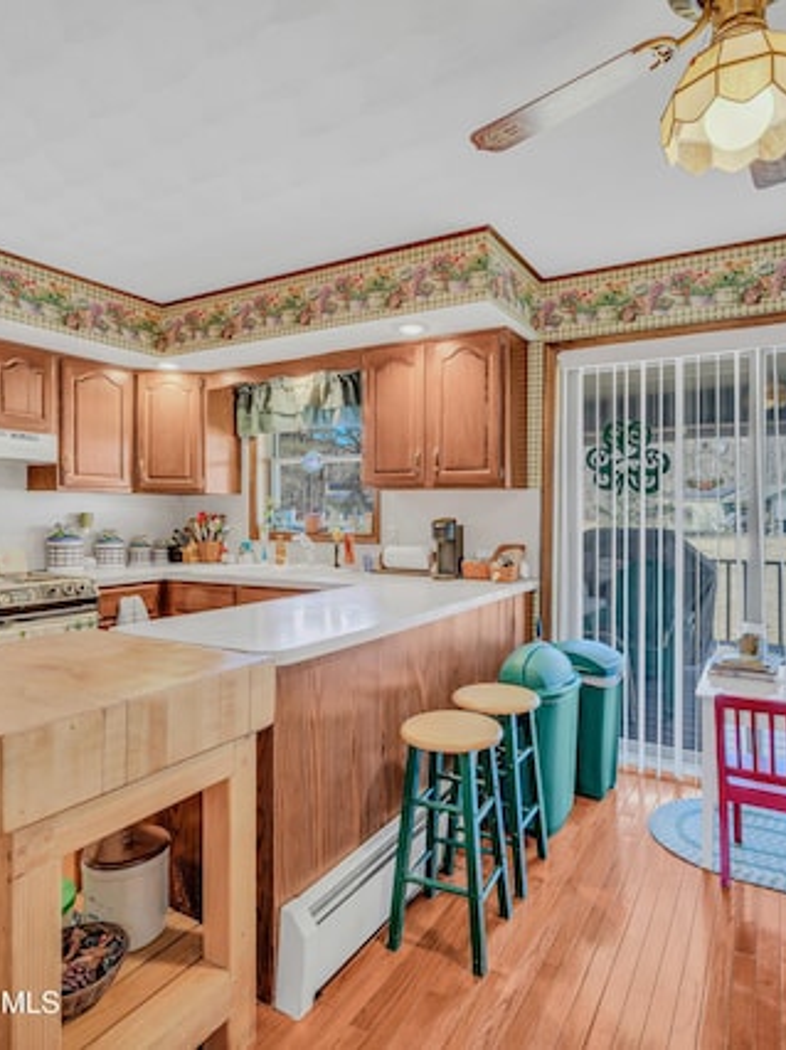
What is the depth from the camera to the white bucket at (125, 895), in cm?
156.6
